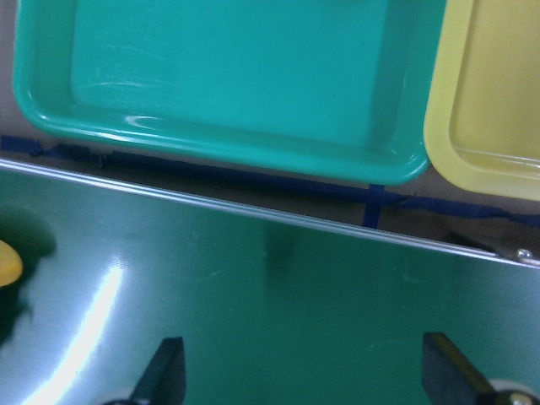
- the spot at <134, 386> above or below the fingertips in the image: below
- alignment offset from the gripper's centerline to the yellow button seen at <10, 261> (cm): left: 14, then up: 3
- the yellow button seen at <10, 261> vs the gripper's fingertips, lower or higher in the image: higher
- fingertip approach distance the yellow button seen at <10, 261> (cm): 3
